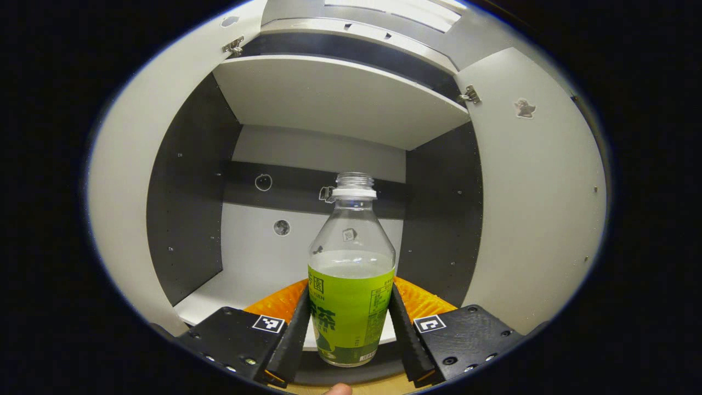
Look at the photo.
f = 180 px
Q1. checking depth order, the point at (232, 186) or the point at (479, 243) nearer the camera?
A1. The point at (479, 243)

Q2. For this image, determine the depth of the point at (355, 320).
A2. ~8.9 centimeters

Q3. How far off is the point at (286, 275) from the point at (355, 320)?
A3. ~35.4 centimeters

